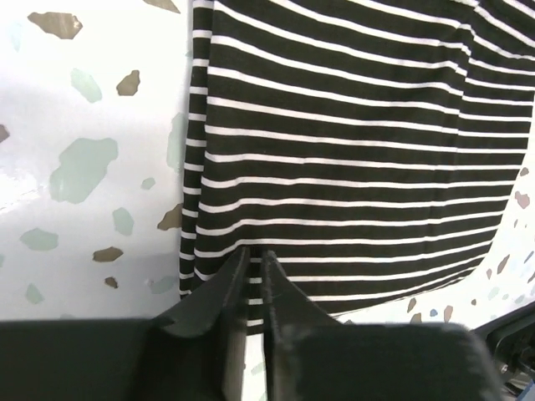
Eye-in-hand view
The lateral shift required before the jaws line up with the striped cloth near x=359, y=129 is 5.1 cm right.
